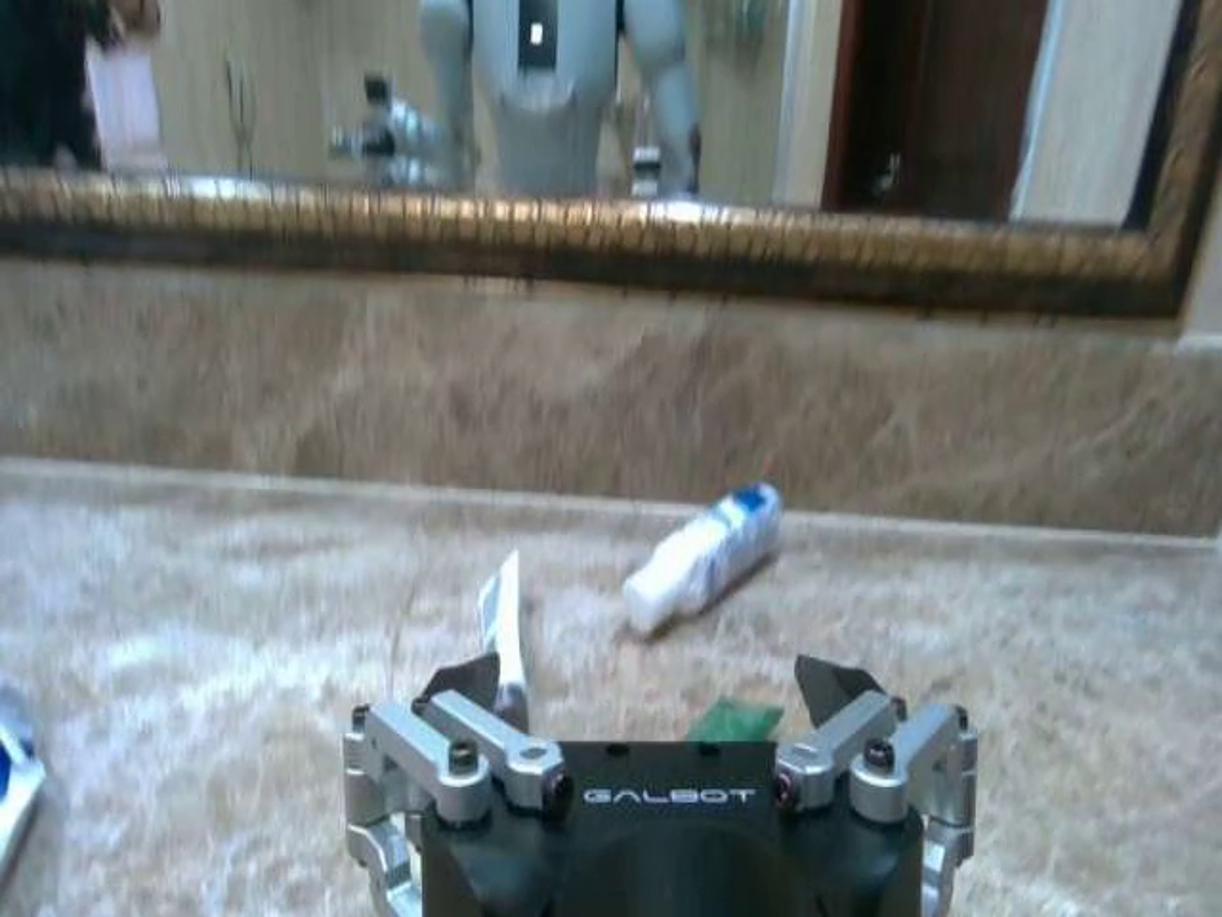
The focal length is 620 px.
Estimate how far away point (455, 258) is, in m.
0.46
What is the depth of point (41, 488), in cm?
48.7
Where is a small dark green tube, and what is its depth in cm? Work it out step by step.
Pixel: (728, 719)
Edge pixels: (699, 720), (779, 720)
Span in the image = 779 − 699 = 80 px
Physical span ≈ 4.0 cm
Distance = focal length × physical span / span in the image = 620 × 4.0 / 80 = 31.0 cm
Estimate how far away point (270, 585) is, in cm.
39.6
